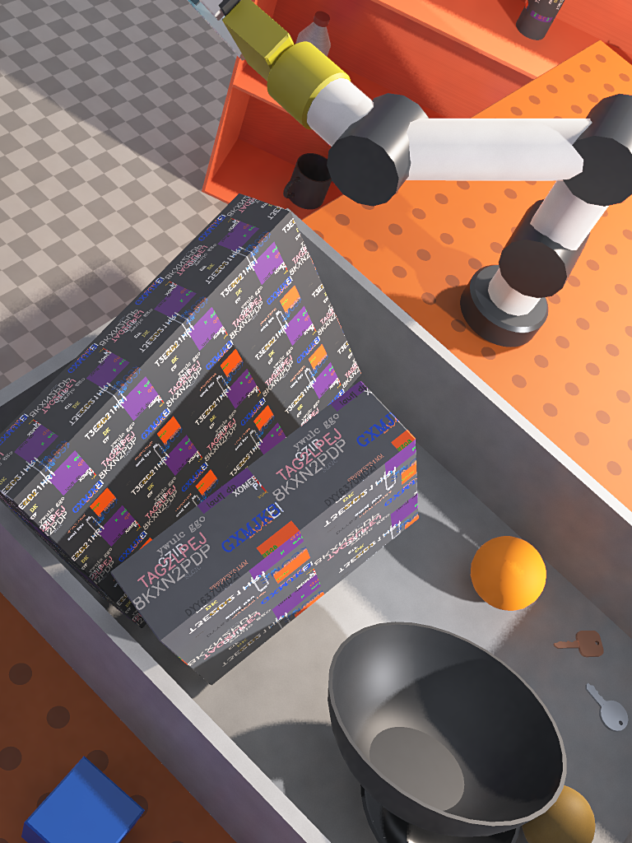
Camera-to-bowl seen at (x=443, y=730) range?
79.2 centimeters

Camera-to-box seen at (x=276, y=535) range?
65.9 centimeters

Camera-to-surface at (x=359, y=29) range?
207.3 centimeters

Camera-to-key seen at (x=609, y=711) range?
87.9 centimeters

